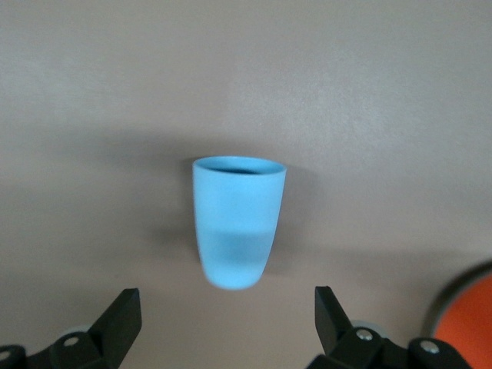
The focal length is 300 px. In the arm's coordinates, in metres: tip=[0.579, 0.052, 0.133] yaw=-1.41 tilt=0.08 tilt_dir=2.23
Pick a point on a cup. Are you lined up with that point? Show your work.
Cup: pixel (237, 231)
Going straight down, the gripper lands at: (240, 244)
Offset right in the picture ≈ -0.002 m
Offset up in the picture ≈ 0.011 m
Picture right, in the arm's axes = (cos(yaw), sin(yaw)) = (cos(-1.41), sin(-1.41)) = (0.160, -0.987)
Picture up, in the arm's axes = (-sin(yaw), cos(yaw)) = (0.987, 0.160)
Move = offset right × picture right + offset up × picture up = -0.002 × (0.160, -0.987) + 0.011 × (0.987, 0.160) = (0.011, 0.004) m
Target = tip + move = (0.579, 0.052) + (0.011, 0.004) = (0.590, 0.056) m
Length of the move = √(0.011² + 0.004²) = 0.012 m
Lined up (within 0.02 m)? 0.012 < 0.02, so yes
